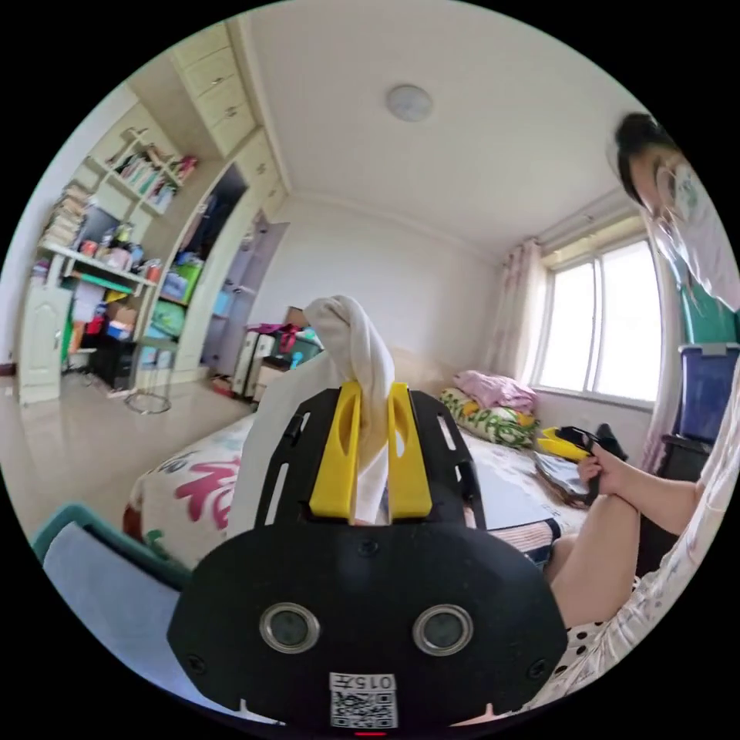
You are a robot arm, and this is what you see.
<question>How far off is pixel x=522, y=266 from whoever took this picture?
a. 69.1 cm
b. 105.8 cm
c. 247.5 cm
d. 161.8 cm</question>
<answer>c</answer>
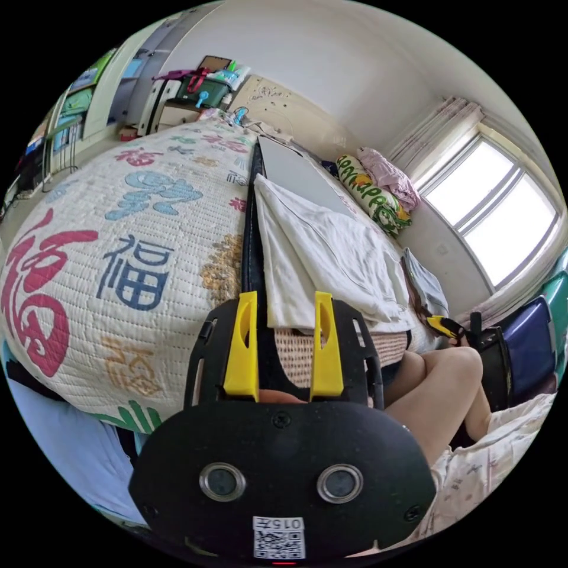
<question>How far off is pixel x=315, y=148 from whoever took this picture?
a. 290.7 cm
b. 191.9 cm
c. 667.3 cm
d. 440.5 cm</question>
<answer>b</answer>
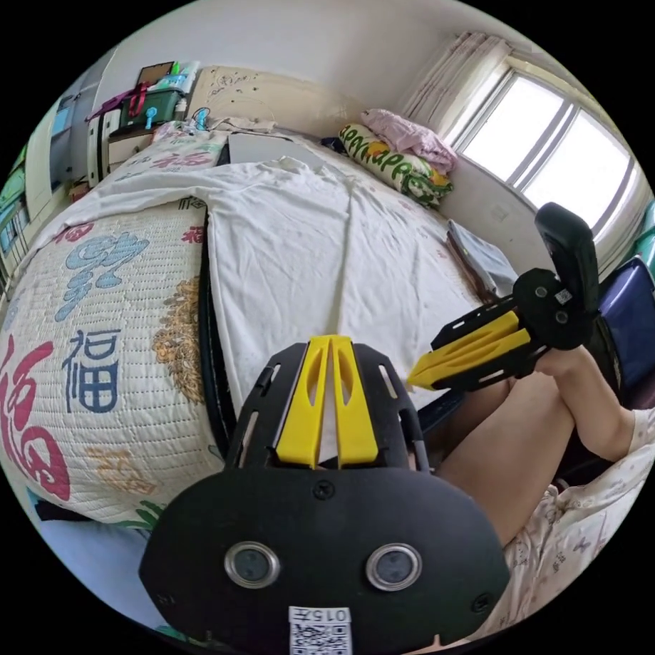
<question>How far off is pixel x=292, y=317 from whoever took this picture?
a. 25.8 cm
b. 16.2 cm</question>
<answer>a</answer>
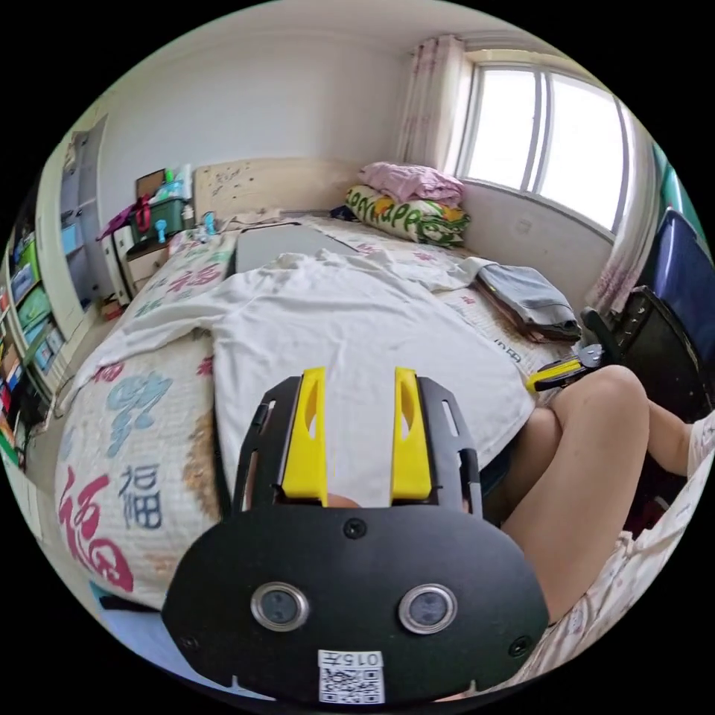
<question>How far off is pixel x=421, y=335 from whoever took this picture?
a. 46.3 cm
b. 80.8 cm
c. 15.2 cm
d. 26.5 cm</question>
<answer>a</answer>
